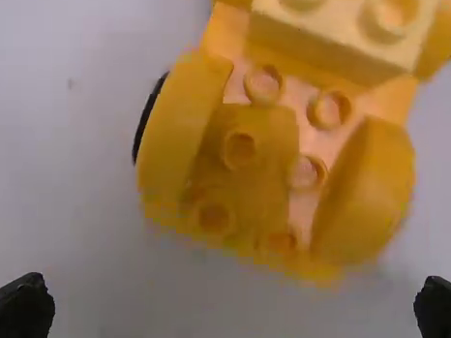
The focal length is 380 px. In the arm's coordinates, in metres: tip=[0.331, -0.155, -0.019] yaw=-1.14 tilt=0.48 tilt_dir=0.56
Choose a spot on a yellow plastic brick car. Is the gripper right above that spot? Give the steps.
Yellow plastic brick car: at (273, 151)
Going straight down, the gripper lands at: (235, 280)
Error right in the image ≈ 0.010 m
Error up in the image ≈ 0.036 m
Image right, in the arm's axes = (cos(yaw), sin(yaw)) = (cos(-1.14), sin(-1.14)) = (0.418, -0.909)
Image up, in the arm's axes = (-sin(yaw), cos(yaw)) = (0.909, 0.418)
Move = error right × image right + error up × image up = 0.010 × (0.418, -0.909) + 0.036 × (0.909, 0.418) = (0.037, 0.006) m
Target = tip + move = (0.331, -0.155) + (0.037, 0.006) = (0.368, -0.149) m
Distance to move = √(0.037² + 0.006²) = 0.037 m
Lined up (within 0.02 m)? 0.037 ≥ 0.02, so no
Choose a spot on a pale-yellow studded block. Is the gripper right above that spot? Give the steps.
Pale-yellow studded block: at (345, 0)
Going straight down, the gripper lands at: (235, 280)
Error right in the image ≈ 0.022 m
Error up in the image ≈ 0.062 m
Image right, in the arm's axes = (cos(yaw), sin(yaw)) = (cos(-1.14), sin(-1.14)) = (0.418, -0.909)
Image up, in the arm's axes = (-sin(yaw), cos(yaw)) = (0.909, 0.418)
Move = error right × image right + error up × image up = 0.022 × (0.418, -0.909) + 0.062 × (0.909, 0.418) = (0.066, 0.006) m
Target = tip + move = (0.331, -0.155) + (0.066, 0.006) = (0.397, -0.149) m
Distance to move = √(0.066² + 0.006²) = 0.066 m
Lined up (within 0.02 m)? 0.066 ≥ 0.02, so no
